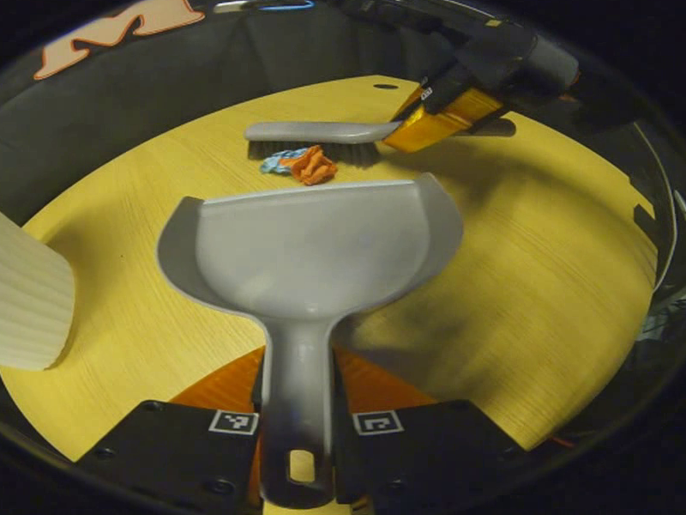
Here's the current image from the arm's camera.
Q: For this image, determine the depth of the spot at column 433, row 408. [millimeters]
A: 75 mm
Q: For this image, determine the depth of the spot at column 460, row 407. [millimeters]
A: 73 mm
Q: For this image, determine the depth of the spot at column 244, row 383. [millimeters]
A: 95 mm
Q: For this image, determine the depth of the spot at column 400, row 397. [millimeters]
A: 90 mm
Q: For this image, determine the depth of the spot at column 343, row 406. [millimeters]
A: 84 mm
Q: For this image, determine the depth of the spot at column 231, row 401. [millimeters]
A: 81 mm
